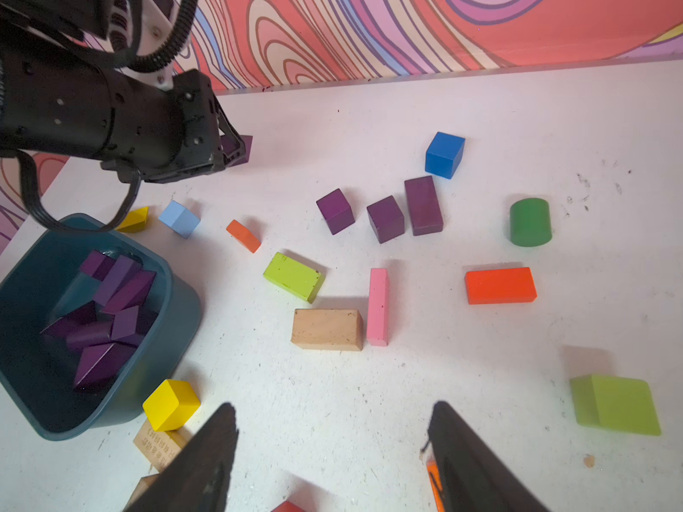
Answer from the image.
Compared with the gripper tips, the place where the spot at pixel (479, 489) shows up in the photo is lower.
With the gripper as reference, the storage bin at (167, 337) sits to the left.
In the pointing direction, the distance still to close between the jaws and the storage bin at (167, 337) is 14.9 centimetres.
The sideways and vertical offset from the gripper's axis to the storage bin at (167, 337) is 15.8 centimetres left and 10.0 centimetres down.
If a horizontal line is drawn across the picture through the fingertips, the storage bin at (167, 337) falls above it.
